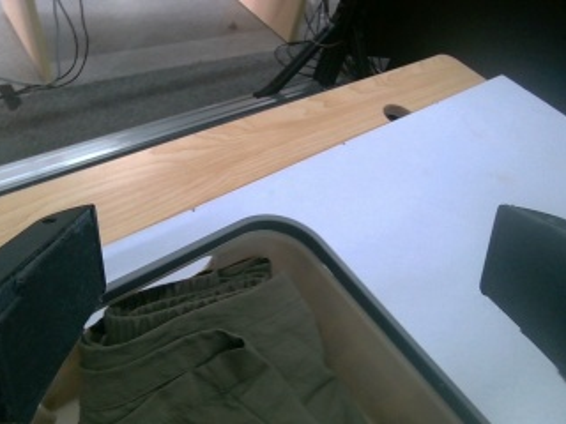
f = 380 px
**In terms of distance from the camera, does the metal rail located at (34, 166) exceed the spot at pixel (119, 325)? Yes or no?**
yes

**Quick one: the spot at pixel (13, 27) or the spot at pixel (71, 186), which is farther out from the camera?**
the spot at pixel (13, 27)

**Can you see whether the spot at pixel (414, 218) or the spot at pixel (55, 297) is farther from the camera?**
the spot at pixel (414, 218)

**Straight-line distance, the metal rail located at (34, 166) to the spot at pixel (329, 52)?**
approx. 1.205 metres

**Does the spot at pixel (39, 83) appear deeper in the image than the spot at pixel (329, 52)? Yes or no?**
no

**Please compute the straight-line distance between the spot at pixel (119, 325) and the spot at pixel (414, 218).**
approx. 0.314 metres

